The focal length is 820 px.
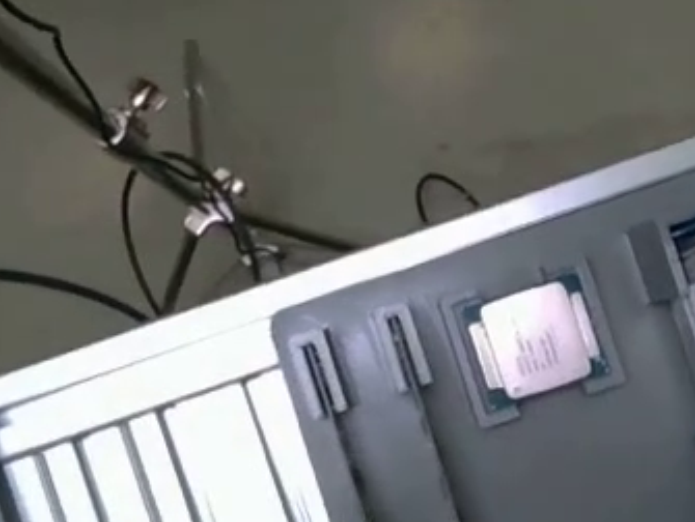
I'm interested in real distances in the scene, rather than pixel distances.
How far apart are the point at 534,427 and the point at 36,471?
0.713 feet

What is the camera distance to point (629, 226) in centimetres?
34.9

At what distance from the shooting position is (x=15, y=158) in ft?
4.171

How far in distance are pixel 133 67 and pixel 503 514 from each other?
1.095 meters

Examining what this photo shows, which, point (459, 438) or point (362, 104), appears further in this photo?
point (362, 104)

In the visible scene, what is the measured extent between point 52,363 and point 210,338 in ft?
0.229

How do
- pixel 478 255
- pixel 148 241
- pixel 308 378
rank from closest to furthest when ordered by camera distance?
pixel 308 378, pixel 478 255, pixel 148 241

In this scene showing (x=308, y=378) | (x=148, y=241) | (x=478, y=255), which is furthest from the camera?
(x=148, y=241)

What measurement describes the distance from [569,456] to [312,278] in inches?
5.30

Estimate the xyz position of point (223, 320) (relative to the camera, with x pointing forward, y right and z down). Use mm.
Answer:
(362, -54, 27)

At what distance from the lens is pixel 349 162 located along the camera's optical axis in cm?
123.7

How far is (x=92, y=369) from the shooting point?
0.363 metres

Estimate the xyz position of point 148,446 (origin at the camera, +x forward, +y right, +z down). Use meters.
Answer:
(0.359, -0.087, 0.082)

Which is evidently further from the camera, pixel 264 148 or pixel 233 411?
pixel 264 148

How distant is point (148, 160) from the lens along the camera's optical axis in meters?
0.628

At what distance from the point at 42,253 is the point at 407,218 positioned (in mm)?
545

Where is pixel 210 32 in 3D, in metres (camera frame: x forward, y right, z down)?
(1.282, -0.205, -0.344)

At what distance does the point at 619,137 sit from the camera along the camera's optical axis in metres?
1.222

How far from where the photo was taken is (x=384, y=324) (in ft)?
1.076

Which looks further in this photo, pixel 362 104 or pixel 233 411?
pixel 362 104

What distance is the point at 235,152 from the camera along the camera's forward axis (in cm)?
124.8

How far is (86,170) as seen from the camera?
126.0 cm

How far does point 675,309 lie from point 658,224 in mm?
43
